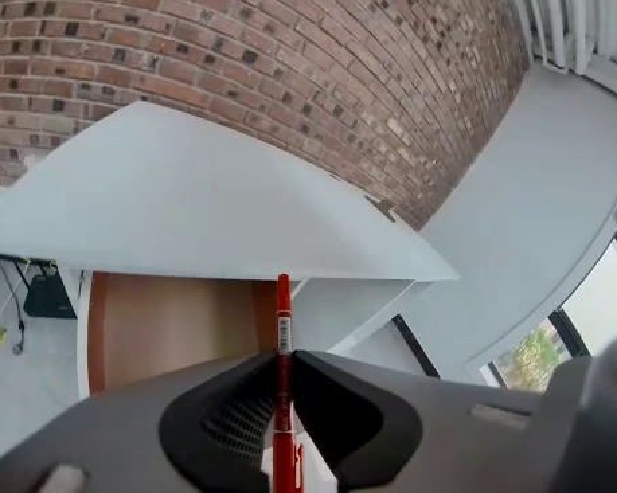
### Estimate the distance that separates pixel 377,191 and the open drawer seen at 168,332. Measure in millimetres. Reply in plain English.
The distance is about 1167 millimetres.

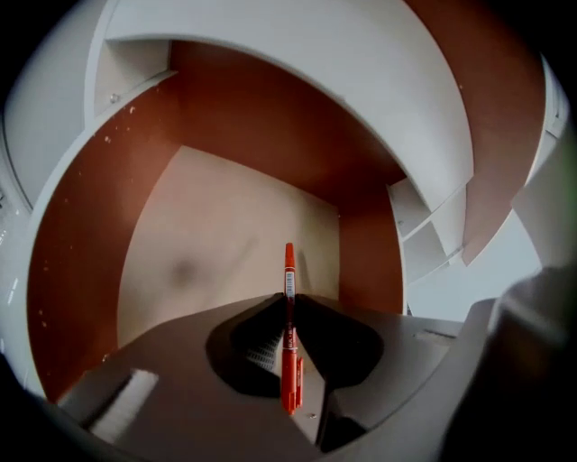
### Estimate the distance that separates pixel 405,220 and pixel 189,307. Measure in millimetres. Reply in plain English.
The distance is about 261 millimetres.

